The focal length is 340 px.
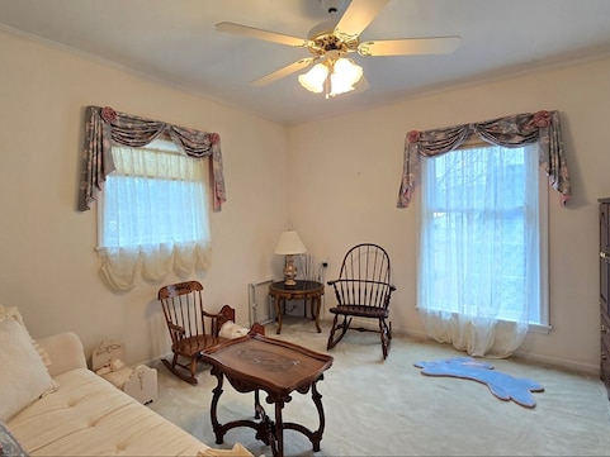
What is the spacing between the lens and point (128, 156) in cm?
281

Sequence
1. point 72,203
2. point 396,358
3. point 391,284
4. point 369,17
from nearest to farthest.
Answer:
1. point 369,17
2. point 72,203
3. point 396,358
4. point 391,284

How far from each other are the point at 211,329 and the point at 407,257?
7.22ft

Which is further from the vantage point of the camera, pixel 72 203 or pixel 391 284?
pixel 391 284

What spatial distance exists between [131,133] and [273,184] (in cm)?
197

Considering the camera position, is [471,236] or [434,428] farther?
[471,236]

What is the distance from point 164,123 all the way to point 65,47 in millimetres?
859

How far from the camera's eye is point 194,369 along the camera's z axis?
2707 mm

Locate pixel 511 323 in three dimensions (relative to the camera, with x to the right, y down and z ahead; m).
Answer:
(1.87, 0.86, 3.27)

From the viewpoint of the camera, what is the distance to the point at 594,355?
9.84 feet

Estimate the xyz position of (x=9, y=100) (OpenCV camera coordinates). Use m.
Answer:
(-1.95, -0.85, 2.15)

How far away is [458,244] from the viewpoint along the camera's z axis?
3.48 meters

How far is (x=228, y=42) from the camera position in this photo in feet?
7.98

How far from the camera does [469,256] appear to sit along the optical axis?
3438mm

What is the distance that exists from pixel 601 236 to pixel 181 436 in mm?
3206

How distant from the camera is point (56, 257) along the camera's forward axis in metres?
2.40

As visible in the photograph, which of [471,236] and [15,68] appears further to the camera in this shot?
[471,236]

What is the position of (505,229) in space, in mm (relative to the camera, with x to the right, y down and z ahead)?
(1814, 11, 3273)

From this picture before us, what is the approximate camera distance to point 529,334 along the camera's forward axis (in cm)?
324

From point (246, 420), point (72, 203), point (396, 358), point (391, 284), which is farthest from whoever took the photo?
point (391, 284)

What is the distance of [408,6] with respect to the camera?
6.87 feet

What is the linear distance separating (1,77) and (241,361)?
93.8 inches

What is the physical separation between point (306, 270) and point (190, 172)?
2032 millimetres
